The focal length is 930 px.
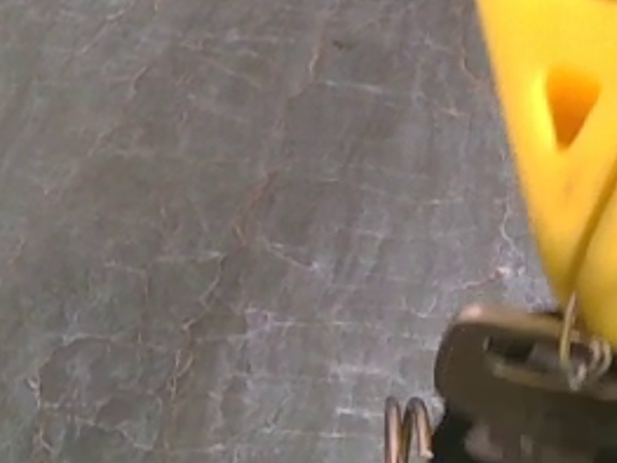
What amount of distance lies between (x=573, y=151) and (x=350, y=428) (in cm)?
19.3

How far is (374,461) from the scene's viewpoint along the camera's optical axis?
25.0 cm

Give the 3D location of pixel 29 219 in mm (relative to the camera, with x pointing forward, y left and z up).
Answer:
(290, 85, 4)

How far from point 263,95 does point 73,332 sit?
10.8 centimetres

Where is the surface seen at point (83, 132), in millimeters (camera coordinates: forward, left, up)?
(310, 73, 32)

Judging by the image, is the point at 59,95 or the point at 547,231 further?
the point at 59,95

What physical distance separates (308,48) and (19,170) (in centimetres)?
11.0

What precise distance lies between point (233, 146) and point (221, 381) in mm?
86

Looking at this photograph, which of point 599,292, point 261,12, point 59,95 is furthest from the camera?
point 261,12

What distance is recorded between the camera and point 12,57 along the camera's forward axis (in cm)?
32.8

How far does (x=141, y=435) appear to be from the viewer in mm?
251

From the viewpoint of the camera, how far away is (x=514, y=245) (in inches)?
11.59

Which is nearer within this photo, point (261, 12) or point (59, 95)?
point (59, 95)

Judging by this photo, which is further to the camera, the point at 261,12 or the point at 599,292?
the point at 261,12

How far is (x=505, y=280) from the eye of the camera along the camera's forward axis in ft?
0.941

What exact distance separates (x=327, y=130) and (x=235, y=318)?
7.9 centimetres

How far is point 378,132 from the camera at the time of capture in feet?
1.045

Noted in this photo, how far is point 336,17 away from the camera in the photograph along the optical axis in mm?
351

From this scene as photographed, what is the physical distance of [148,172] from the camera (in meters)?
0.303

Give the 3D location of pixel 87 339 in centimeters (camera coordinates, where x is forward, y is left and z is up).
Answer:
(26.7, 6.2, -3.1)

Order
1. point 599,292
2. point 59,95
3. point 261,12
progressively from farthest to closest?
1. point 261,12
2. point 59,95
3. point 599,292

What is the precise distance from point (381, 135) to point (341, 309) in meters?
0.071

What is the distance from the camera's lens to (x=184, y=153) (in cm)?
30.8
